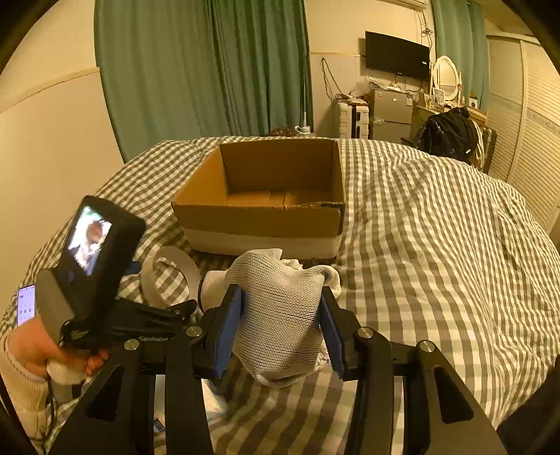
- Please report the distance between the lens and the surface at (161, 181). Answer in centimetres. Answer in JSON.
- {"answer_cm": 40}
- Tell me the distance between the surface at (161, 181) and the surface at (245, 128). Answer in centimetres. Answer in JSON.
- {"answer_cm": 210}
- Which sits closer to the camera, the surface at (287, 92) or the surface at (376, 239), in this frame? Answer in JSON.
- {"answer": "surface at (376, 239)"}
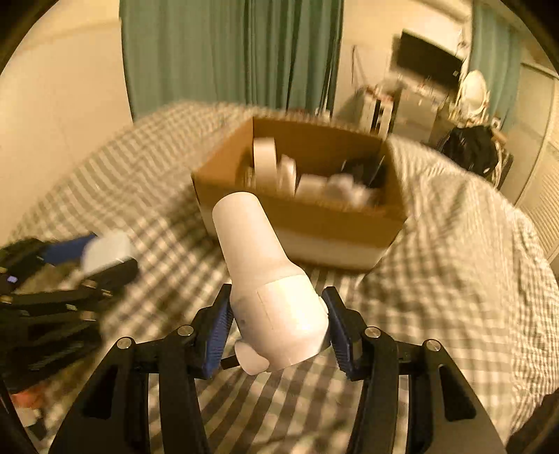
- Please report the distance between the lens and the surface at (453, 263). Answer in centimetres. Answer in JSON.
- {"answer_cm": 19}
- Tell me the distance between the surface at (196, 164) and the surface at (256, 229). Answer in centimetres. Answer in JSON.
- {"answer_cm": 30}
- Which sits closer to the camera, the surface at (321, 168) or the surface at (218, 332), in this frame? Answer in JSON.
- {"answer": "surface at (218, 332)"}
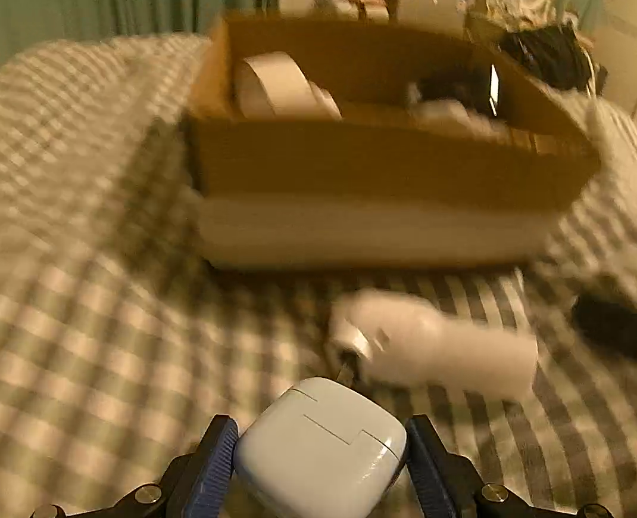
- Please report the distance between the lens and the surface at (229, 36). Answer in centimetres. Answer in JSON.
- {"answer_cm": 25}
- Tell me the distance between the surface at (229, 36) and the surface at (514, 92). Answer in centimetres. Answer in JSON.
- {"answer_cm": 22}
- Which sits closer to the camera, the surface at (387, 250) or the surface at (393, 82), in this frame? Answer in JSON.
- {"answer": "surface at (387, 250)"}
